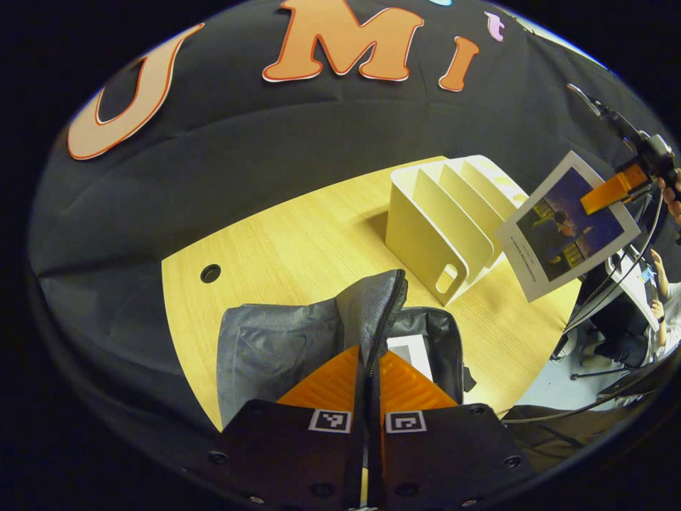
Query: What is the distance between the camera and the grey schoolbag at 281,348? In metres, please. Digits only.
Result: 0.342
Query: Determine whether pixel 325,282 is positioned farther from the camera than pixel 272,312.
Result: Yes
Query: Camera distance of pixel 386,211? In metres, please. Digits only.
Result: 0.615
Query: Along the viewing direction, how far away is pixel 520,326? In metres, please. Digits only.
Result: 0.350
